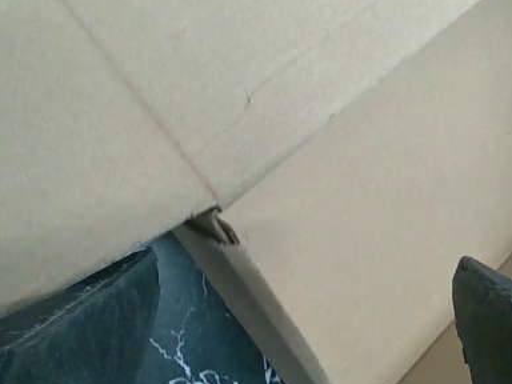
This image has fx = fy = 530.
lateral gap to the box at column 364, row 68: right: 0.7 in
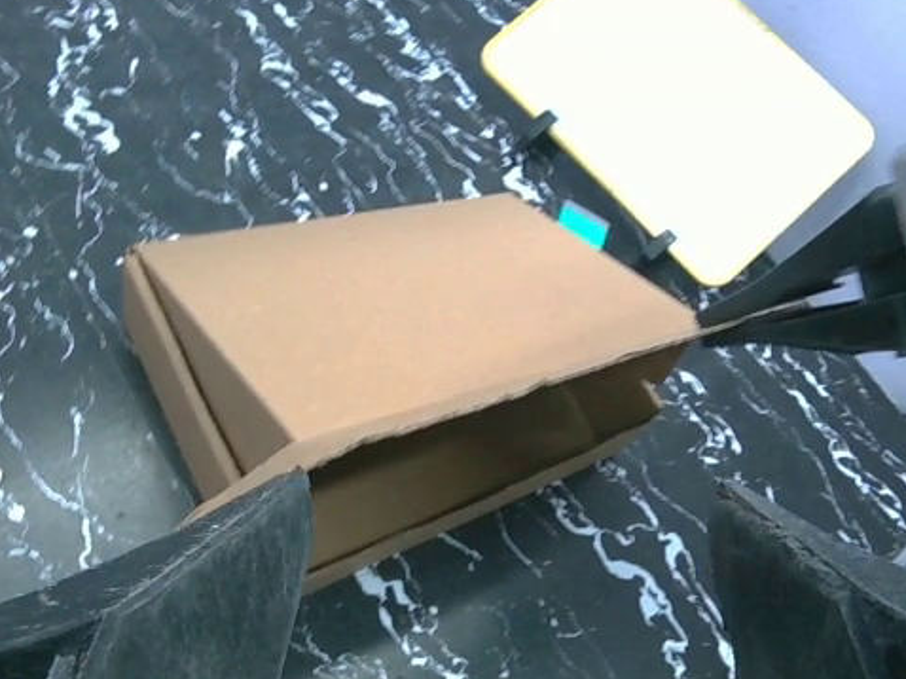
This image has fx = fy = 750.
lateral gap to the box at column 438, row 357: left: 1.3 in
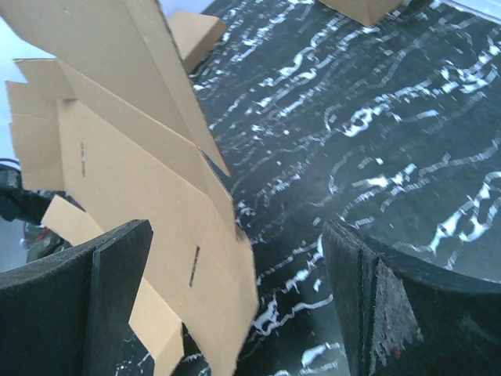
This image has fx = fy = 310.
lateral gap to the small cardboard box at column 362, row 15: right: 6.8 in
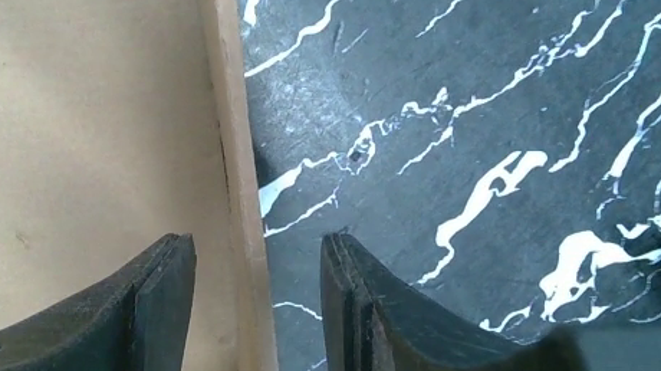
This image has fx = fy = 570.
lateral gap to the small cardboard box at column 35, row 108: left: 2.7 in
